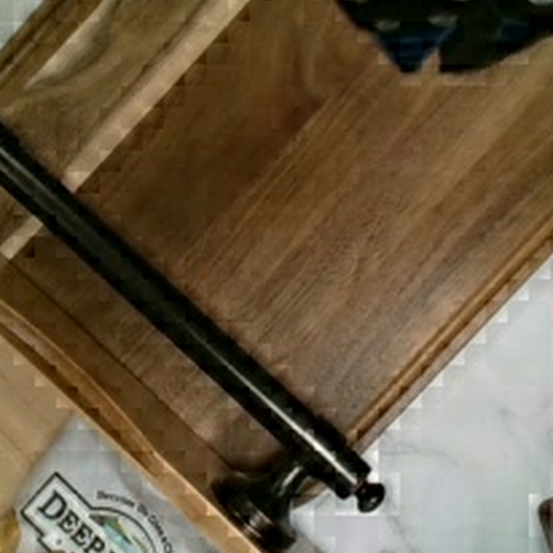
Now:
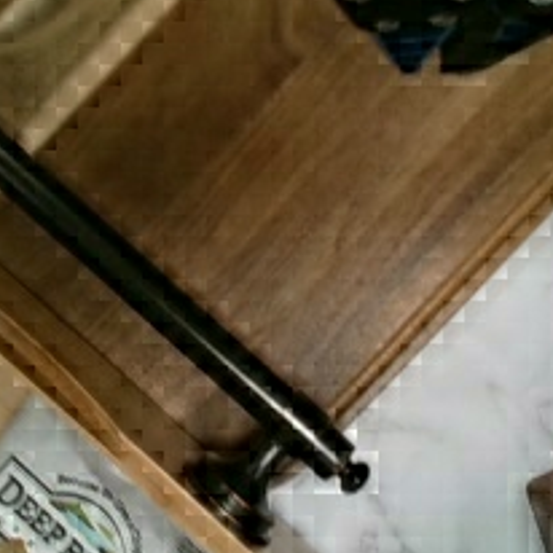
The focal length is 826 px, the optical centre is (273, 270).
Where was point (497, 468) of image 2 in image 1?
[510, 489]
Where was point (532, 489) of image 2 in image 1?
[543, 511]
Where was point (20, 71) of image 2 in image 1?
[63, 114]
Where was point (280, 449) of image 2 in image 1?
[301, 470]
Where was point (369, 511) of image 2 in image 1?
[388, 531]
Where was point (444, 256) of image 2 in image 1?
[454, 289]
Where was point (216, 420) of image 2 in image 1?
[242, 441]
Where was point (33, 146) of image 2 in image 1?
[75, 186]
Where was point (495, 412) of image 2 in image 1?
[507, 435]
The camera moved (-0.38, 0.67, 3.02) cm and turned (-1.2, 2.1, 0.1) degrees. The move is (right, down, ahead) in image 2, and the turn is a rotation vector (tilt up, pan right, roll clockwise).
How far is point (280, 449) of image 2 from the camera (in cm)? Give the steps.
Match in image 1: (301, 470)
Lens distortion: small
Without the rotation = (301, 470) rotated by (1.2, -2.1, -0.1) degrees = (271, 452)
Shift in x = 271 − 280 = -9 px, too small to triangulate
Depth ≈ 36.4 cm
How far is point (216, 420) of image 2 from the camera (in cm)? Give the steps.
Match in image 1: (242, 441)
Lens distortion: small
Without the rotation = (242, 441) rotated by (1.2, -2.1, -0.1) degrees = (212, 423)
Shift in x = 212 − 216 = -4 px, too small to triangulate
Depth ≈ 42.9 cm
